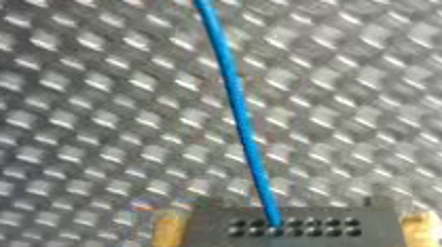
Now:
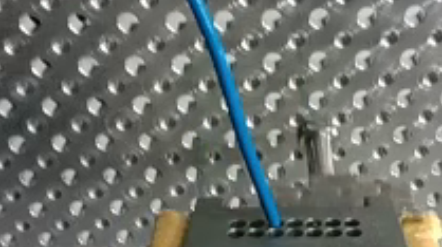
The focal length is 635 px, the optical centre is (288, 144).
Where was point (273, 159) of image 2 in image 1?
out of view
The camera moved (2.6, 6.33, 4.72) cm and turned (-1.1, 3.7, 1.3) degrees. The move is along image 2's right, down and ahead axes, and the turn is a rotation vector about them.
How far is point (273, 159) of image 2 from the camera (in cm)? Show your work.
Same point in image 1: out of view, so can't triangulate
Estimated depth ≈ 32.1 cm
